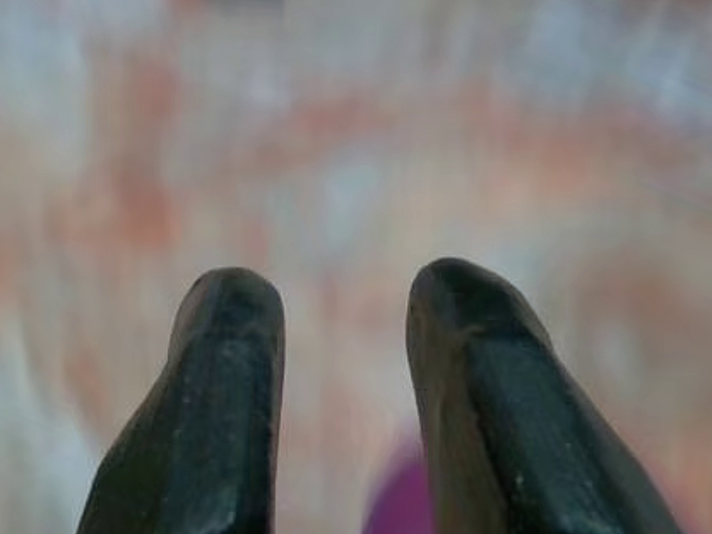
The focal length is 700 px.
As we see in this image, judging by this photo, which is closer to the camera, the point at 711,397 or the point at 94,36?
the point at 711,397

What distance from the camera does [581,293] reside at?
31.9 centimetres

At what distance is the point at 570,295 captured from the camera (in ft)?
1.040

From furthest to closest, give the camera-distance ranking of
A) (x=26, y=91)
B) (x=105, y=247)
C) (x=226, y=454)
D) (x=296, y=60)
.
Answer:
(x=296, y=60) → (x=26, y=91) → (x=105, y=247) → (x=226, y=454)

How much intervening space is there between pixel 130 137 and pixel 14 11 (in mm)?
152

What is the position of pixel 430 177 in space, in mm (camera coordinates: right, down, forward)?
(37, -46, 361)

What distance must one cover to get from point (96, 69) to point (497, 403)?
0.373 metres

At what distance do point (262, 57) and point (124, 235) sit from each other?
0.561ft

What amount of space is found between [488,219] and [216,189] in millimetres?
132

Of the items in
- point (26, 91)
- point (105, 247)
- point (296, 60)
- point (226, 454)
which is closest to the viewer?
point (226, 454)

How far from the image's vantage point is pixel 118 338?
259 mm

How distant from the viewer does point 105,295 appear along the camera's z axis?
0.272m

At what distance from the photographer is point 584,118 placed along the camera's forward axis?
0.427 m

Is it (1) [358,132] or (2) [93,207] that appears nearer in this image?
(2) [93,207]

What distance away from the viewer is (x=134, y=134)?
1.133 feet

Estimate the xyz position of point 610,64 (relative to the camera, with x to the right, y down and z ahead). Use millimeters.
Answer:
(170, -137, 484)

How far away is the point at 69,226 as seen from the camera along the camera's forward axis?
29.4 cm

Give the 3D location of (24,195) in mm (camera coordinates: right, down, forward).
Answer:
(-150, -32, 302)

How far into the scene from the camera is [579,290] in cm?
32.1

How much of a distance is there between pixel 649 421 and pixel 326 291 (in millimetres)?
135

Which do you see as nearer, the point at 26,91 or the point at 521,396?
the point at 521,396

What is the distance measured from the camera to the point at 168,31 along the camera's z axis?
0.423m
